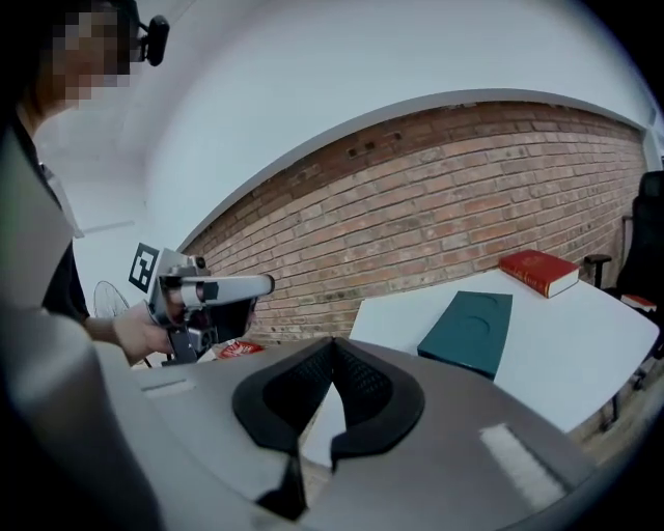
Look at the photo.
[request] So how far away from us is the teal box in this picture, in cm? Tell me briefly.
[reply] Maybe 23.8 centimetres.
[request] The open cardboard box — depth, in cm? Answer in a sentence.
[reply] No open cardboard box in view, so I can't say.
